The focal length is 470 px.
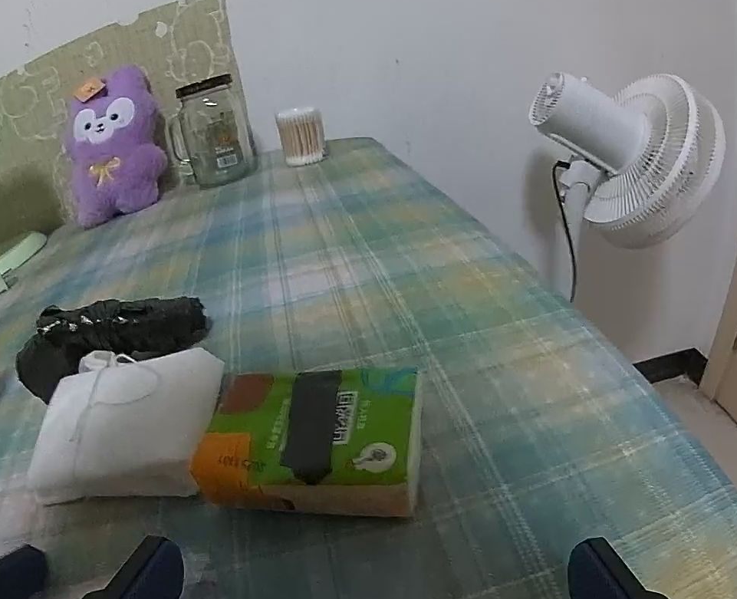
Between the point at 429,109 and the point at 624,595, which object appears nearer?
the point at 624,595

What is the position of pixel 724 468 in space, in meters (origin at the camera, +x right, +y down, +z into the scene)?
(0.894, 0.362, 0.879)

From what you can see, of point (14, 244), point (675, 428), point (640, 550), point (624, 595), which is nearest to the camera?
point (624, 595)

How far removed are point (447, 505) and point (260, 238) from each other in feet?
0.933

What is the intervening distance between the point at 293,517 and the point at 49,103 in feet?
2.398

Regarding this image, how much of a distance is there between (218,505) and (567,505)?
11.9 cm

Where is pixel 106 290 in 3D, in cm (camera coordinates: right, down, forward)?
(-21.5, -1.8, 35.2)

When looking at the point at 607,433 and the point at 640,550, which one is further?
the point at 607,433

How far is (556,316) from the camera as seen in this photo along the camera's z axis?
0.739 ft

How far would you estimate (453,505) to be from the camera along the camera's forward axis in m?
0.141

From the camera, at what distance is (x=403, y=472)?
12.7 cm

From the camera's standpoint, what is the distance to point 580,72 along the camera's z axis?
707 millimetres

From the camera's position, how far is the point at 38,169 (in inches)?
23.59

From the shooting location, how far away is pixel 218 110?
1.778 feet

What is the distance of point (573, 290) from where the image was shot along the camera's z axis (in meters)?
0.740

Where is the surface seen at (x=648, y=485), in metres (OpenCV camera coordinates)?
(0.097, 0.059, 0.133)

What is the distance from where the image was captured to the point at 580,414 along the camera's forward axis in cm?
16.7

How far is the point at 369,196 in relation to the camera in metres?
0.424

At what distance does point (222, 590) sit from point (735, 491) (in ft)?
0.598

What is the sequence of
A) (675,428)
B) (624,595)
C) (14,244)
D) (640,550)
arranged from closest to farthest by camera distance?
1. (624,595)
2. (640,550)
3. (675,428)
4. (14,244)

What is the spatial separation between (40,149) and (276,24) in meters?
0.398

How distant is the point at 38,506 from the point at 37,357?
7.7 centimetres
